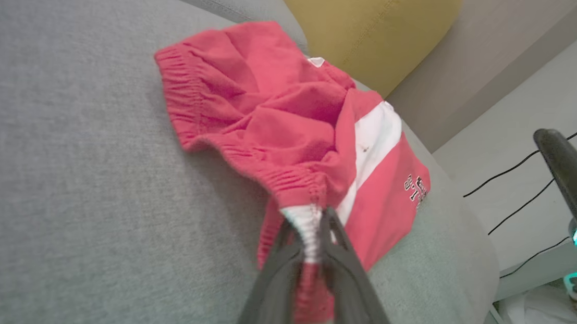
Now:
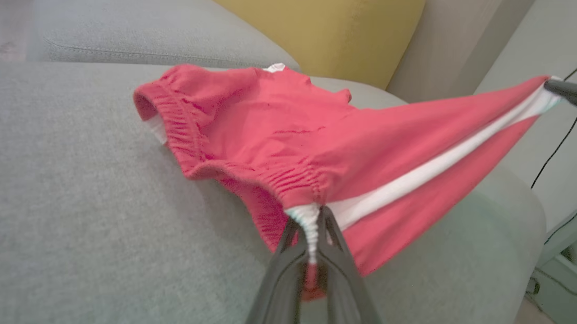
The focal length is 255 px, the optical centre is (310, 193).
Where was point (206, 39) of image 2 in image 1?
out of view
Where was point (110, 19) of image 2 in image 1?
out of view
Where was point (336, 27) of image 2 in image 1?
[359, 18]
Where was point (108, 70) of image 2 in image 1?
out of view
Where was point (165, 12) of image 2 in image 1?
out of view
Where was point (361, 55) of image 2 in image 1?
[374, 58]
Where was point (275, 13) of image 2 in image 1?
out of view
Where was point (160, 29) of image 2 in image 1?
out of view
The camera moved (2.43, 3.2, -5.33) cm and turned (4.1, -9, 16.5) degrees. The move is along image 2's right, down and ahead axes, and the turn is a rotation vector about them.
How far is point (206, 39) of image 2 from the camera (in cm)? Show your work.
In image 1: out of view, so can't triangulate
Depth by eye ≈ 53.2 cm
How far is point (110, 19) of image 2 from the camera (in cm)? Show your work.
In image 1: out of view, so can't triangulate
Depth by eye ≈ 45.3 cm
